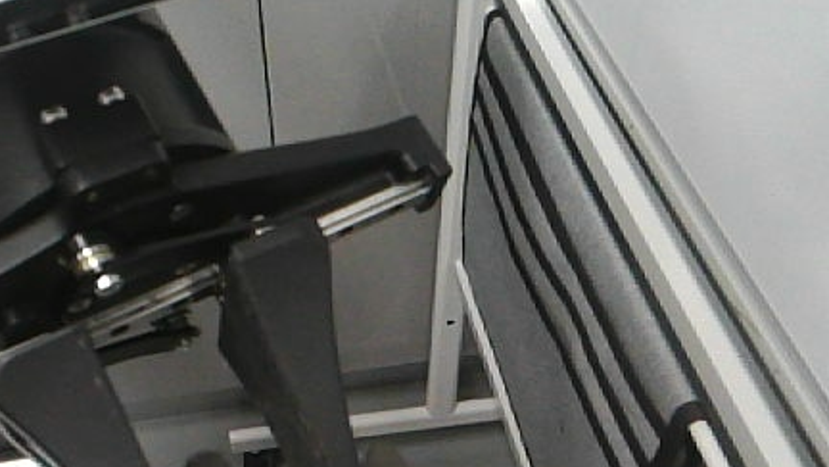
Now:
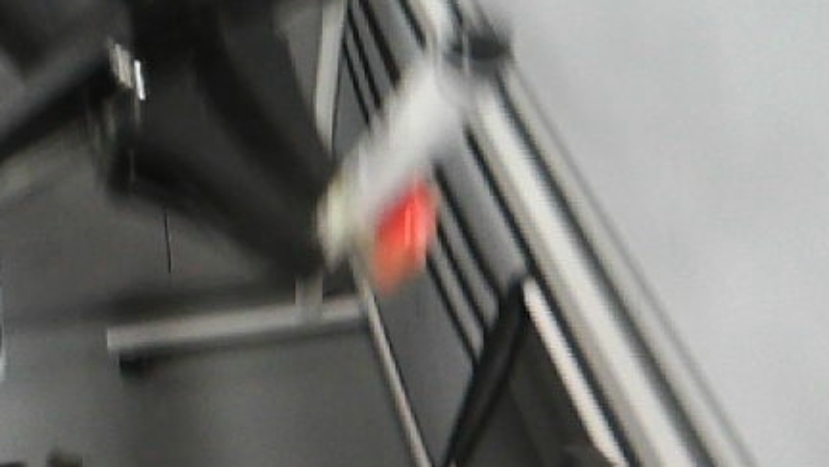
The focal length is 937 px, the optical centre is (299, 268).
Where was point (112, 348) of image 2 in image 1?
[235, 444]
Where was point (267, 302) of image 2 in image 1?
[394, 394]
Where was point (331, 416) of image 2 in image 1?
out of view
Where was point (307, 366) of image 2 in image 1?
[439, 462]
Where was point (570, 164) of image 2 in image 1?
[747, 282]
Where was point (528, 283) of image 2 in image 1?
[696, 413]
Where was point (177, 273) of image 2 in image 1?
hidden
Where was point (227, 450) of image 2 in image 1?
out of view
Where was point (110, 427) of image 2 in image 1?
out of view
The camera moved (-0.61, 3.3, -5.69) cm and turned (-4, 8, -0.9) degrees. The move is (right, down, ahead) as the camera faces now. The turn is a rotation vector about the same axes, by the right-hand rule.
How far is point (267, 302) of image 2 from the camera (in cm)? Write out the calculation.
Same point in image 1: (394, 394)
Lens distortion: small
Corrected for the turn = (394, 394) rotated by (4, -8, 0.9) degrees = (261, 328)
Disparity in y = 328 − 302 = 26 px
Pixels from centre = 328 − 268 = 60 px
Depth = (focal length × move down − pixels from centre × move ahead) / disparity = (937 × 3.3 − 60 × (-5.69)) / 26 = (3092.1 − (-341.4)) / 26 = 3433.5 / 26 = 132.1 cm
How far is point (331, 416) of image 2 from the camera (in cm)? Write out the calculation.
Same point in image 1: out of view, so can't triangulate
Depth by eye ≈ 128.5 cm
